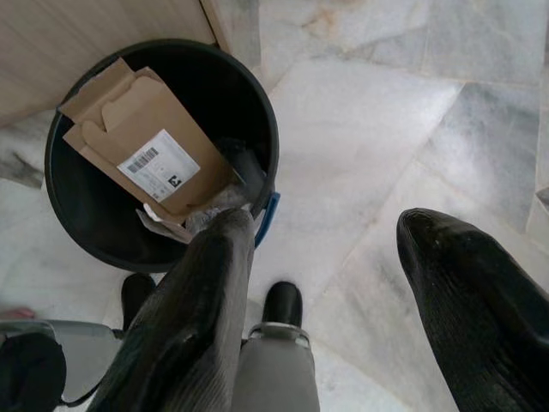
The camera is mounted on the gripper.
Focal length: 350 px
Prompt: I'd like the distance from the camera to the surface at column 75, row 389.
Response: Roughly 36.0 centimeters.

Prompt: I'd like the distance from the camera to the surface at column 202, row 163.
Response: Roughly 52.2 centimeters.

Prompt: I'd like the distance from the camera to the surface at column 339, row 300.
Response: Roughly 66.9 centimeters.

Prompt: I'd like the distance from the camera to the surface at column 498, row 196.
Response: Roughly 69.1 centimeters.

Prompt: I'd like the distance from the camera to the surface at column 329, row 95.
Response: Roughly 72.8 centimeters.

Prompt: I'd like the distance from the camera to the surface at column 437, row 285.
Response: Roughly 7.6 centimeters.

